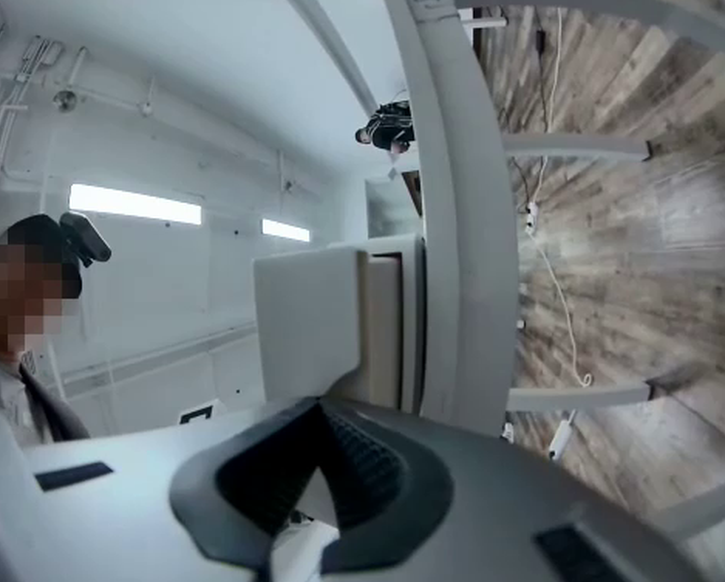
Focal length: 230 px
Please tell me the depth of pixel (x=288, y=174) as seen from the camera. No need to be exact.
3.62 meters, roughly.

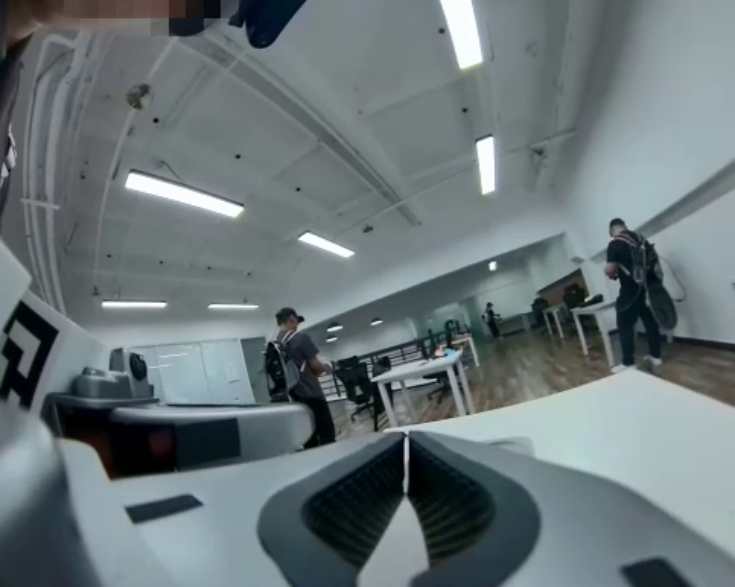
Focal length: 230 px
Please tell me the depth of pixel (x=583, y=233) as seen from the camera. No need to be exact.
2.74 meters, roughly.

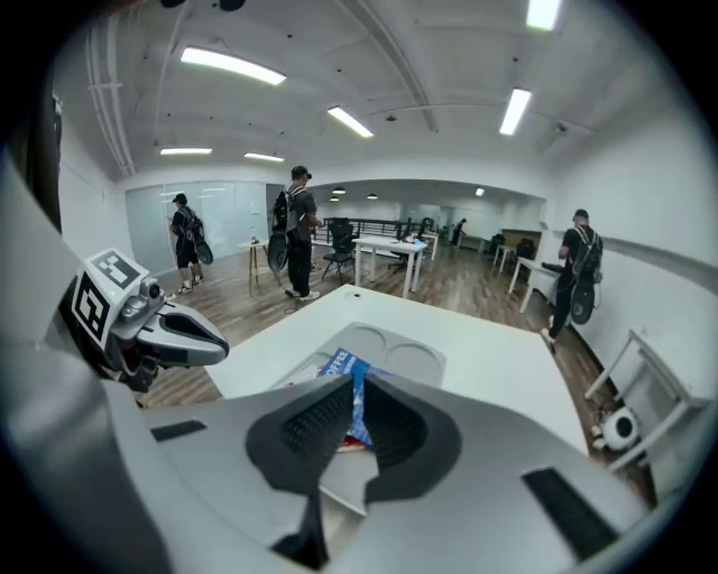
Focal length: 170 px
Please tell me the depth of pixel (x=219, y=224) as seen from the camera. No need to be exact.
3.72 meters, roughly.

